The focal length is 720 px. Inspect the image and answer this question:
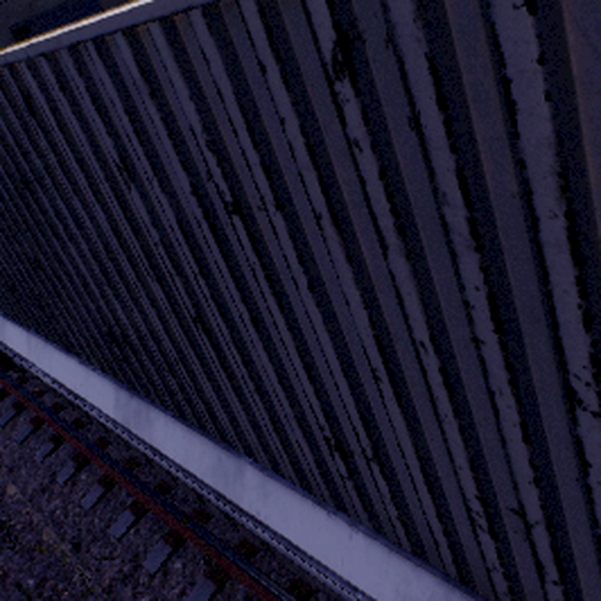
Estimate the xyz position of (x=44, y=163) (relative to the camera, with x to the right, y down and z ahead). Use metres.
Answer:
(-1.41, -0.74, 4.17)

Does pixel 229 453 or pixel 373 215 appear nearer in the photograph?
pixel 373 215

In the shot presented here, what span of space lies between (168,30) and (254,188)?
1.85ft

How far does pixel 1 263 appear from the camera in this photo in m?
6.81

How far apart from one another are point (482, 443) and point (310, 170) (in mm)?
1030

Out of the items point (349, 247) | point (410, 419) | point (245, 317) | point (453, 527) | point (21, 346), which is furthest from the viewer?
point (21, 346)

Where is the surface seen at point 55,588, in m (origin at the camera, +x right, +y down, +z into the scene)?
(-2.26, 2.69, 6.72)

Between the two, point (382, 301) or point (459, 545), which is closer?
point (382, 301)

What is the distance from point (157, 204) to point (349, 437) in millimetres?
1343

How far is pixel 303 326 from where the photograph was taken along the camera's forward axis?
284cm

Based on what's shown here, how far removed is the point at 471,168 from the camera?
1702 millimetres

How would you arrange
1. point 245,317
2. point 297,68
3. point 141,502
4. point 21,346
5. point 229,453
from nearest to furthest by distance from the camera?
point 297,68 < point 245,317 < point 229,453 < point 141,502 < point 21,346

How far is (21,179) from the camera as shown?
184 inches

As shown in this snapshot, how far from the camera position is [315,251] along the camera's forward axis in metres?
2.48

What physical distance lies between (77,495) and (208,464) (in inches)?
156

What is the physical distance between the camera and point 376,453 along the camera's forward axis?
289 centimetres

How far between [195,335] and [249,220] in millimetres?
1342

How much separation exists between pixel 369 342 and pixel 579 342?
2.88ft

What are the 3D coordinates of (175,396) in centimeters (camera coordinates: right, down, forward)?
(-82, 65, 484)

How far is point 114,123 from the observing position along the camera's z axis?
3190mm

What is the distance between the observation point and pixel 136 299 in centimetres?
429

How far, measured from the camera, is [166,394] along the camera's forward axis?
4880 mm

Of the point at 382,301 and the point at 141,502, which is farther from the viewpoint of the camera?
the point at 141,502
